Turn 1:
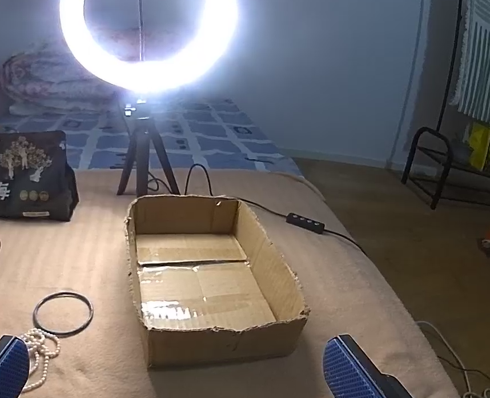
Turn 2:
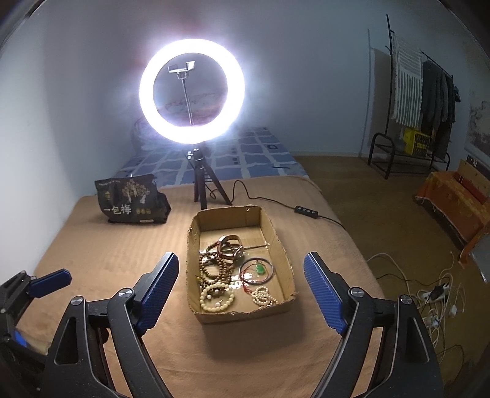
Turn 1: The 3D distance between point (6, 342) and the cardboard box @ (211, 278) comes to fifteen inches.
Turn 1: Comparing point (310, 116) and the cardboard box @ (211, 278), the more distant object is point (310, 116).
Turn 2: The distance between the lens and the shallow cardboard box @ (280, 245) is fourteen inches.
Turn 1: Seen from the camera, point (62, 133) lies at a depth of nineteen inches.
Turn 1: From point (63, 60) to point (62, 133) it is thirty-two inches.
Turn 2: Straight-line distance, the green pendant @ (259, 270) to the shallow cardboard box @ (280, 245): three inches.
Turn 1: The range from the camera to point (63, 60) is forty-three inches.
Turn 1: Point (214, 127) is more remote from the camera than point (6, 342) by forty-four inches.
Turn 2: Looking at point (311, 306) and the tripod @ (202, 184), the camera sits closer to point (311, 306).
